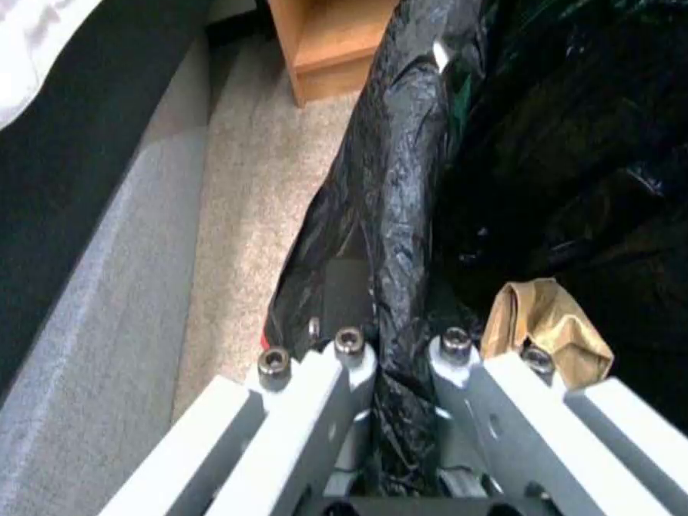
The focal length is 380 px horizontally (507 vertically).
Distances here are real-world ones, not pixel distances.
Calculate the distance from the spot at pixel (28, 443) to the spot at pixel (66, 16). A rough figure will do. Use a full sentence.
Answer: The distance from the spot at pixel (28, 443) to the spot at pixel (66, 16) is 26 cm.
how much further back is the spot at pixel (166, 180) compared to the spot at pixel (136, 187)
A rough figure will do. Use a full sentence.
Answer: In this image, the spot at pixel (166, 180) is behind the spot at pixel (136, 187) by roughly 8 cm.
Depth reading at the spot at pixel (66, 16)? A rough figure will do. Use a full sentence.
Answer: Seen from the camera, the spot at pixel (66, 16) lies at a depth of 31 cm.
